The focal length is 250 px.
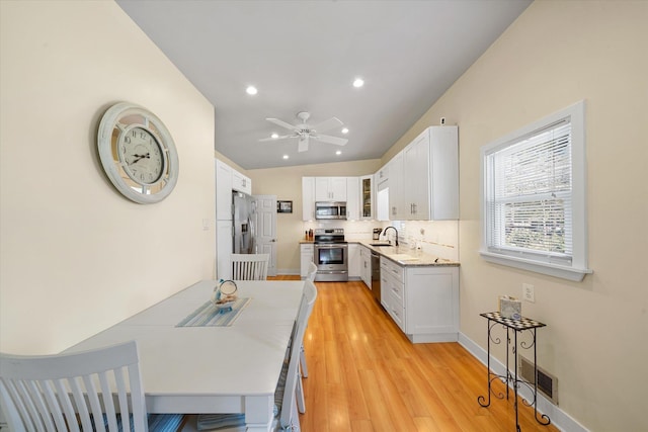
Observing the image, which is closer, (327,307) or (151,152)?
(151,152)

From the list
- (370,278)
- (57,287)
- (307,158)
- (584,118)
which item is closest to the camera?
(57,287)

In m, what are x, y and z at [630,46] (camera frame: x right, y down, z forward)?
(1.53, -0.85, 1.23)

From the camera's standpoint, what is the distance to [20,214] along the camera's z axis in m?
1.05

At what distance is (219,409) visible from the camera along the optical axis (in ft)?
2.97

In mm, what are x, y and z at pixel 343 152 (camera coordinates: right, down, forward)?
(431, -1391, 5371)

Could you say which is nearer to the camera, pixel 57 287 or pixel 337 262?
pixel 57 287

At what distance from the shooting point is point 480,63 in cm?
234

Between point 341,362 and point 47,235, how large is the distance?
2.35 meters

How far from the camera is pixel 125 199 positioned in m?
1.62

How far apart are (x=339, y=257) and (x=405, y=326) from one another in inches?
109

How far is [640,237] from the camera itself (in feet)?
3.93

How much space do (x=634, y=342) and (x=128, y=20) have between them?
3.51 metres

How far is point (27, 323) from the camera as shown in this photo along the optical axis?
1.07 meters

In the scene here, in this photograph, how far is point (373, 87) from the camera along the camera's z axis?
2729 millimetres

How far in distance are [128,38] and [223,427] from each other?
93.2 inches

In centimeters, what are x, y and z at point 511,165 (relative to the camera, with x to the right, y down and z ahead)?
(157, -42, 206)

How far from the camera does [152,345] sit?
121 cm

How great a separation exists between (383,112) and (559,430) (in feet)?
11.3

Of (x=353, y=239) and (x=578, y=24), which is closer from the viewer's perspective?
(x=578, y=24)

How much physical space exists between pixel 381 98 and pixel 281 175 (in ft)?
12.4

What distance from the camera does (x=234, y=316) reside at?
1.56 meters

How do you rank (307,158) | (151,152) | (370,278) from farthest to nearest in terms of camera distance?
(307,158)
(370,278)
(151,152)
